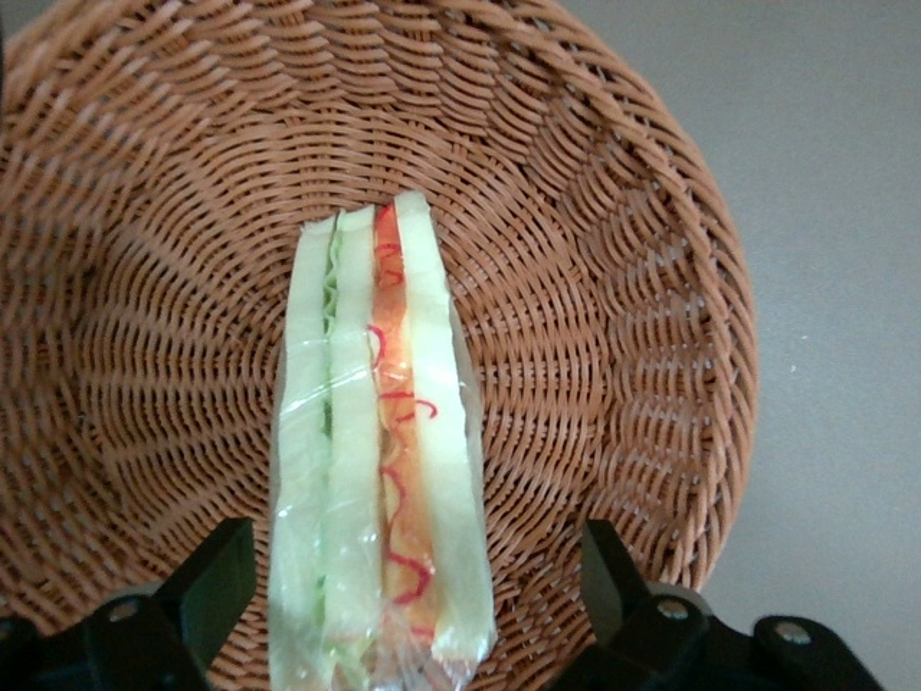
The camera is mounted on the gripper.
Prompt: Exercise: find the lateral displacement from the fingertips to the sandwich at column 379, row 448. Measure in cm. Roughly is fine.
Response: 1 to the left

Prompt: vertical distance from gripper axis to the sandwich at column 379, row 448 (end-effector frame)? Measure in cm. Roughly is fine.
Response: 3 up

